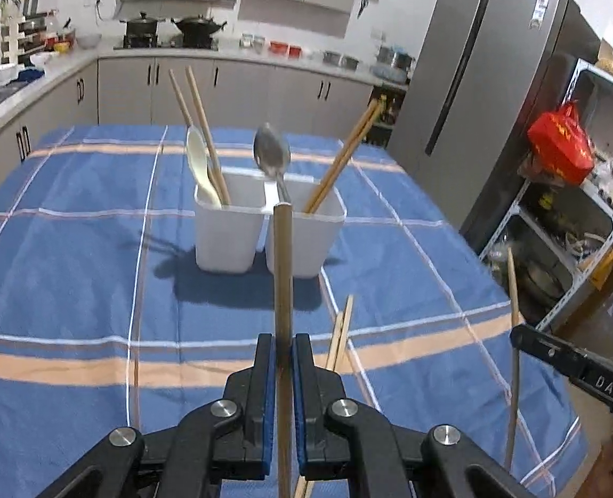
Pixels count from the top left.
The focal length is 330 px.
(1) the depth at the metal spoon at (271, 156) (cm)? Round it. Digits only.
Solution: 33
(2) From the grey fridge at (489, 106), how far is the blue plaid cloth at (46, 276) (cm)? Round it. Digits only.
Solution: 177
(3) Need to know the nearer one: point (65, 462) or the cream spoon at (201, 169).
Solution: point (65, 462)
(4) the depth at the wooden chopstick at (283, 276) (cm)? Round it. Digits only.
Solution: 12
(5) Find the distance between the blue plaid cloth at (46, 276) and the camera. Use cm. Round it. Digits only.
Solution: 28
(6) Report the point-to-point distance between the white two-part utensil holder at (227, 238) and point (465, 33). Use cm. Round it. Digits only.
Solution: 187
